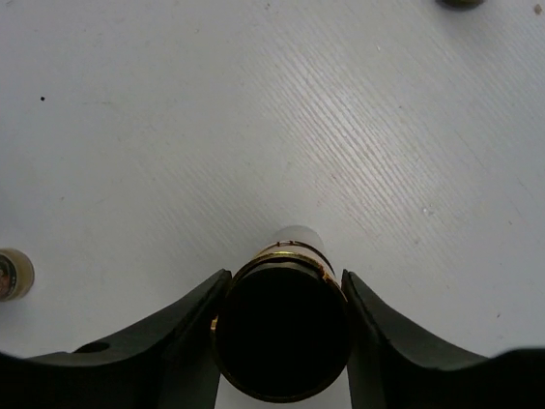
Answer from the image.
How much is the width of the amber bottle (cm)? Round it. Leave out the unit.
4
From the camera, how far is the amber bottle (cm)? Round it. Leave out the unit.
11
